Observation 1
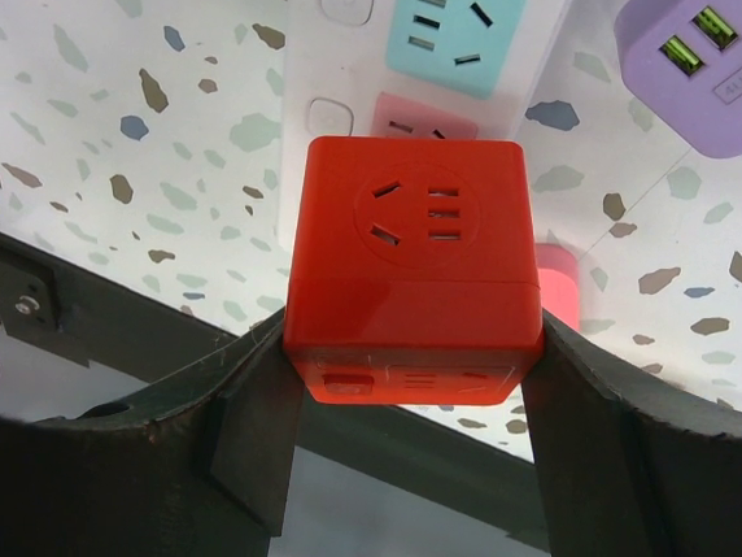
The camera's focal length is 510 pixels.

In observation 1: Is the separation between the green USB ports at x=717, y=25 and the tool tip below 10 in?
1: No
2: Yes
2: Yes
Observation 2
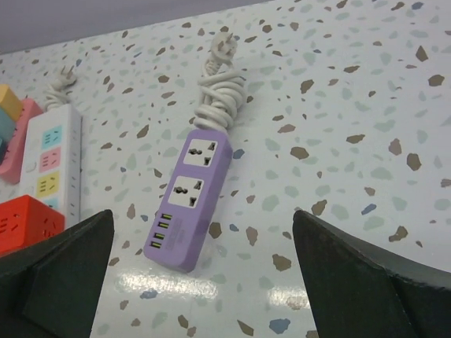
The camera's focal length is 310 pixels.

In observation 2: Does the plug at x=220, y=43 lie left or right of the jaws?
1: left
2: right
2: right
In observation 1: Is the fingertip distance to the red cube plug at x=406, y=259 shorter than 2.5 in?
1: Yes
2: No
1: Yes
